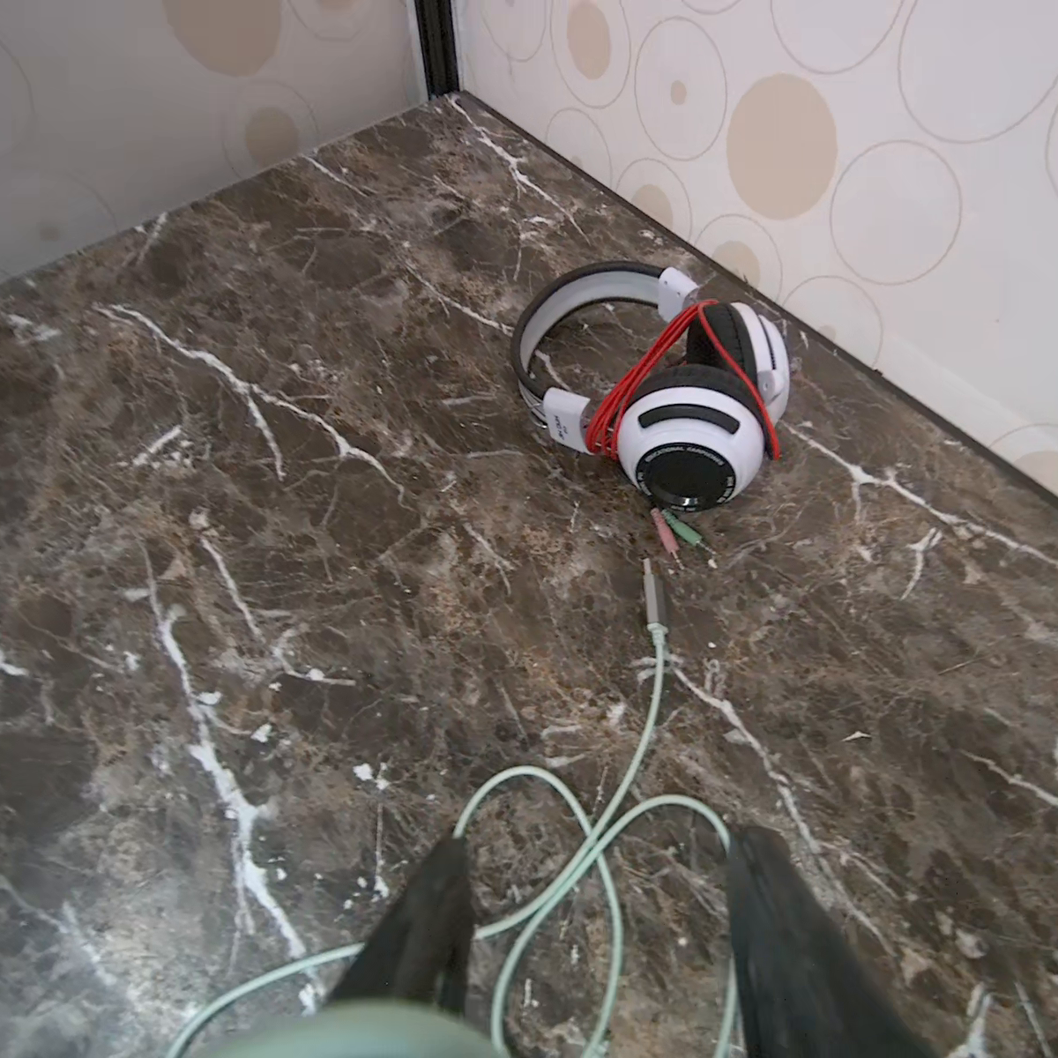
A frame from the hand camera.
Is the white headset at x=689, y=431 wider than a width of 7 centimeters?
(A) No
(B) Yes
(B) Yes
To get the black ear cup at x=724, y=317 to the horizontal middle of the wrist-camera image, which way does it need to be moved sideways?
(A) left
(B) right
(A) left
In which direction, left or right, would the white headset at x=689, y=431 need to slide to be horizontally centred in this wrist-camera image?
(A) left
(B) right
(A) left
